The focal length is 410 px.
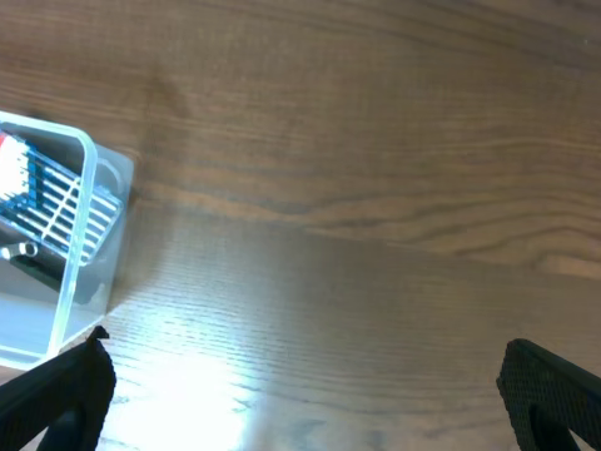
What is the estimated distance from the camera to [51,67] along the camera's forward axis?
0.39 meters

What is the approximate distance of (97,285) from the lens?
1.195 ft

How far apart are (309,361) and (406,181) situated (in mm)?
195

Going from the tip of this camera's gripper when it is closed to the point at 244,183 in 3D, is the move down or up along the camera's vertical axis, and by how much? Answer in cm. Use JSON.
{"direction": "up", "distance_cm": 7.4}

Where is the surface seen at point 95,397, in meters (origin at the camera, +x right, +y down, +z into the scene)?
(-0.046, 0.038, 0.090)

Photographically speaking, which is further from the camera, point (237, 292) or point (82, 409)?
point (237, 292)

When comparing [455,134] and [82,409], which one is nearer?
[82,409]

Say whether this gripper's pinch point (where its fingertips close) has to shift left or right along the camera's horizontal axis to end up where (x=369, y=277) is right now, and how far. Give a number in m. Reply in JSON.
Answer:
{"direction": "right", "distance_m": 0.065}

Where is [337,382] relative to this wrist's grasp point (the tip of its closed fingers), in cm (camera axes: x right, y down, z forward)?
(3.5, 11.7, 29.5)

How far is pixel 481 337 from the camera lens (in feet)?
1.25

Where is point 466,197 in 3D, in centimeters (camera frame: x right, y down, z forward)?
(15.5, -2.6, 37.8)

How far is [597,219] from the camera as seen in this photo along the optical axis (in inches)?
14.70

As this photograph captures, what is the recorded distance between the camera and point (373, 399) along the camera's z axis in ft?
1.28

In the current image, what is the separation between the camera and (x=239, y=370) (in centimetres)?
39.4

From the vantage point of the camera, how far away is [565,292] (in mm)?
377

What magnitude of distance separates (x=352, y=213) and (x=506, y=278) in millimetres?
157

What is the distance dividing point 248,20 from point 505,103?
252 millimetres

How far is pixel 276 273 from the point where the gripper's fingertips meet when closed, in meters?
0.30

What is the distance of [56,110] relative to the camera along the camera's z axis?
1.288 ft

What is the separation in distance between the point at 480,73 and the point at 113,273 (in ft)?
1.30

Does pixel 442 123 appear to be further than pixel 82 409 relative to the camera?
Yes

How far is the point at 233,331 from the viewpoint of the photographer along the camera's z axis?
393mm

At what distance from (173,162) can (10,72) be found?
0.18 m

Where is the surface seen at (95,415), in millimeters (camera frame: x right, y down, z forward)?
(-46, 43, 91)

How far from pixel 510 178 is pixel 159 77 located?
0.34 m
